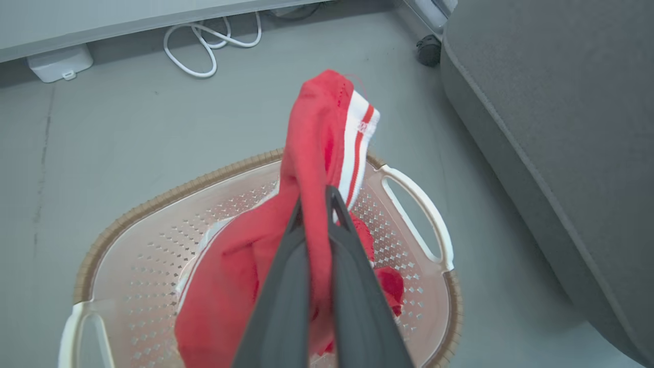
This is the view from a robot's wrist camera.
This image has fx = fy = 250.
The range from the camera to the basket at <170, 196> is 21.8 cm.
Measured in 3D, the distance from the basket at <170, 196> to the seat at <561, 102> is 41.5 cm.
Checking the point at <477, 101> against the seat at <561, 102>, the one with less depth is the seat at <561, 102>.
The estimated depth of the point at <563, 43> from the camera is 25.4 cm.
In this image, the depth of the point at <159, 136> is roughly 40.9 cm.
